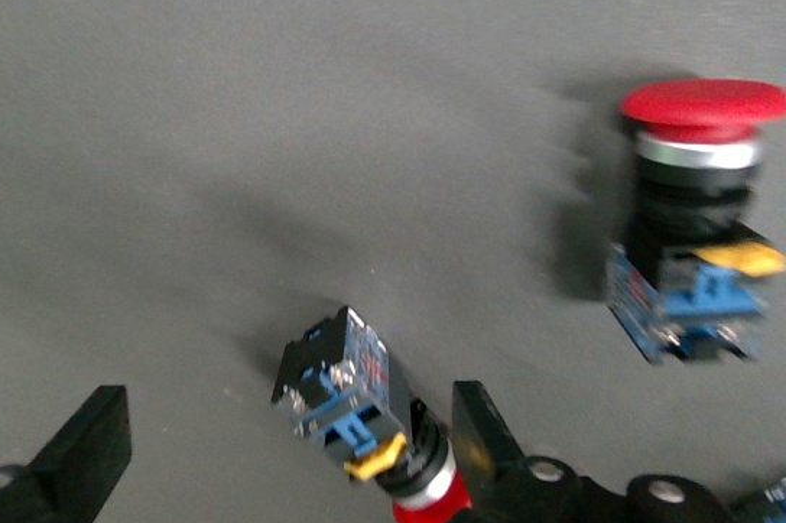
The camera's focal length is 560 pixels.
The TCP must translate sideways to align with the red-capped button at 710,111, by 4.3 inches to the right.
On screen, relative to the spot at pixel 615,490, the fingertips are higher.
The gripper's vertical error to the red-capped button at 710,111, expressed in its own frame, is 3.5 inches up.
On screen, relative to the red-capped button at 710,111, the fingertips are lower.
